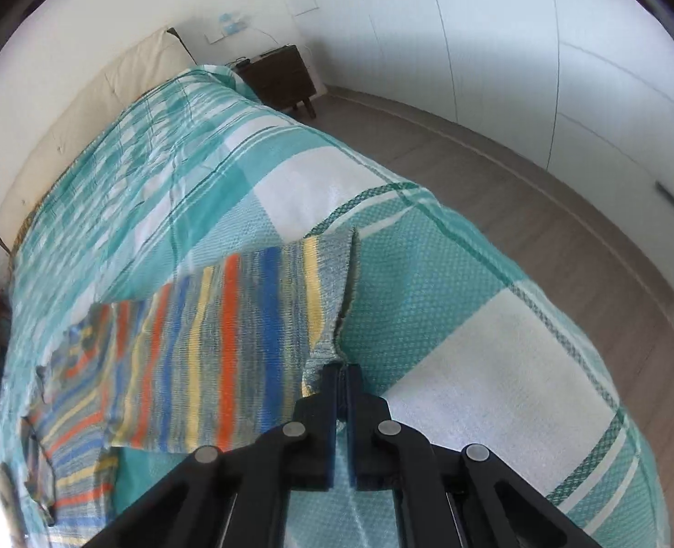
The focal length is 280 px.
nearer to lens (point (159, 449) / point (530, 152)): point (159, 449)
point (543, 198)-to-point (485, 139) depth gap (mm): 128
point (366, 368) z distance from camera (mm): 118
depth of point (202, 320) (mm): 163
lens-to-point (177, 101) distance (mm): 877
